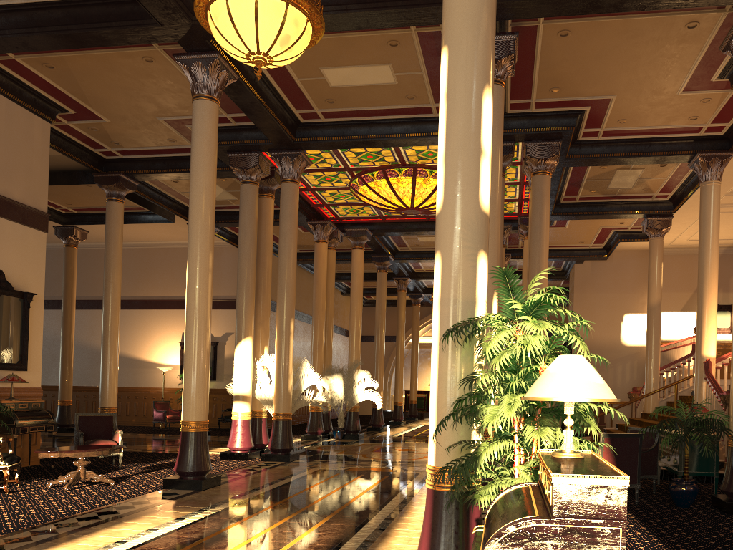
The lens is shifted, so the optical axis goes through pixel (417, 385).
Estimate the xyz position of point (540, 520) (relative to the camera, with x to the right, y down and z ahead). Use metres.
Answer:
(0.42, 0.45, 2.07)

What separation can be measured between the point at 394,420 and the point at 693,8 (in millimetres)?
18685

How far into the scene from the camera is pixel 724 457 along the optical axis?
10.1m

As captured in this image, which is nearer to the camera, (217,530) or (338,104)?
(217,530)

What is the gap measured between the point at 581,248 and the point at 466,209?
1775 cm

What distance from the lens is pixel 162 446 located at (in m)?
14.3

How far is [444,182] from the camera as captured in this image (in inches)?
155

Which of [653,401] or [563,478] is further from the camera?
[653,401]

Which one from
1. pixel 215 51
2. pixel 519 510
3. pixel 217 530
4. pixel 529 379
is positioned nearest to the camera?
pixel 519 510

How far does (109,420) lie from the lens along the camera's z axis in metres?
10.8

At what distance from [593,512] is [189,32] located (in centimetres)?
843

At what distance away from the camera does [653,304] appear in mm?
15810

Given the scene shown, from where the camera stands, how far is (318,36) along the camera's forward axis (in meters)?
6.06

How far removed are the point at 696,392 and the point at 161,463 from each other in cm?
991

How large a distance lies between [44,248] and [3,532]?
6.68 m

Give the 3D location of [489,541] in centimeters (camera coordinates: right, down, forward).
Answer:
(26, 52, 211)

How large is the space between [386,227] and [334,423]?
9786mm

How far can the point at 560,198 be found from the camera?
1533cm

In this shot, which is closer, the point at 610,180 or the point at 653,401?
the point at 610,180

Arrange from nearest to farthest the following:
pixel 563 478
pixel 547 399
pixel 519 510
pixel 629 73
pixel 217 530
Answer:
pixel 563 478 < pixel 519 510 < pixel 547 399 < pixel 217 530 < pixel 629 73

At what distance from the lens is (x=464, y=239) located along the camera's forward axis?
153 inches

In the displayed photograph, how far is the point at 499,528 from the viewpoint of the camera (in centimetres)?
220

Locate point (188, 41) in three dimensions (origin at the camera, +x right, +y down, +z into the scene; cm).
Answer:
(-303, -449, 813)
